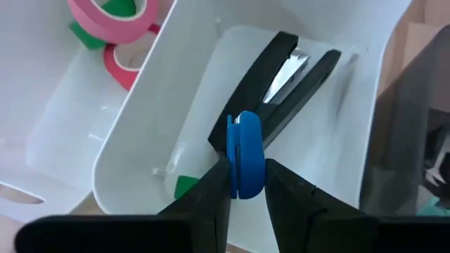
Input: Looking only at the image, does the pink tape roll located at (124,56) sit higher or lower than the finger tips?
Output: Higher
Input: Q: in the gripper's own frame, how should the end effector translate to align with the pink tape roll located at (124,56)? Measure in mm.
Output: 105 millimetres to the left, 47 millimetres up
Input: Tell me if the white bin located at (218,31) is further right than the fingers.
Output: No
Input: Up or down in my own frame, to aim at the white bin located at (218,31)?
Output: Up
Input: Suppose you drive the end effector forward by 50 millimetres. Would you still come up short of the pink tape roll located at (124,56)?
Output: Yes
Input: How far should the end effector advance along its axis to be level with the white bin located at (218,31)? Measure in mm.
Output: ~166 millimetres
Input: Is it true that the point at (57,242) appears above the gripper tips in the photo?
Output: No
